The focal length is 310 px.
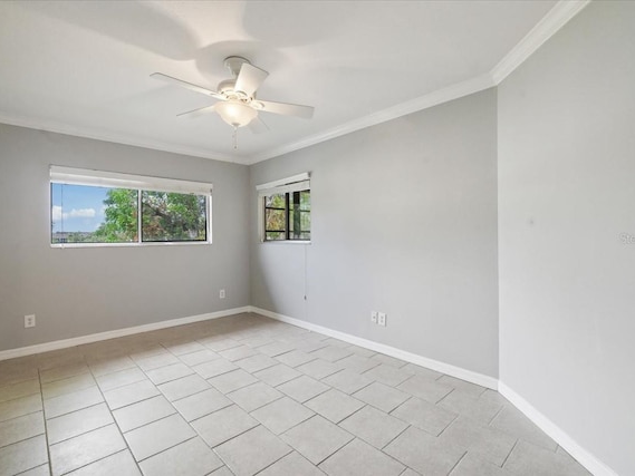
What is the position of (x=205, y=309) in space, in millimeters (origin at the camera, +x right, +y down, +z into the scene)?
(-1601, 1024, 4451)

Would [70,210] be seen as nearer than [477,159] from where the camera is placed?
No

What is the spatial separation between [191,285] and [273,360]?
196 centimetres

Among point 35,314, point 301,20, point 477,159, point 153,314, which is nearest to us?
point 301,20

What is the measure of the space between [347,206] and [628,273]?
2.41m

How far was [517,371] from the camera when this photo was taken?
7.07 ft

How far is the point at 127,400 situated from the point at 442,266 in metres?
2.68

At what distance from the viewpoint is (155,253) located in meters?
4.03

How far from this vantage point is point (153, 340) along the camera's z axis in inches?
141

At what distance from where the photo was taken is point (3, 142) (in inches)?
121

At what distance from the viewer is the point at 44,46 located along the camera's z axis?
6.40 ft

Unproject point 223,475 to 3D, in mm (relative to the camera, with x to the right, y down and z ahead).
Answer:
(-467, 1186, 1547)

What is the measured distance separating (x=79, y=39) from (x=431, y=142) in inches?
103

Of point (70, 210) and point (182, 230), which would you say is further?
point (182, 230)

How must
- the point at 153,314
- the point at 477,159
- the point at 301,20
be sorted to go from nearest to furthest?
the point at 301,20 < the point at 477,159 < the point at 153,314

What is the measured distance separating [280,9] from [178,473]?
2.47 metres

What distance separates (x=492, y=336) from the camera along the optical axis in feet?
7.84

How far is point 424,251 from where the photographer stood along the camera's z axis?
9.20 feet

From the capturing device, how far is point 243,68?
185 centimetres

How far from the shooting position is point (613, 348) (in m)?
1.46

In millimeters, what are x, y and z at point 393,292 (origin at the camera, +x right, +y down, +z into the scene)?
(752, 539, 3052)

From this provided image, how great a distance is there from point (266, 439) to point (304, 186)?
9.45ft
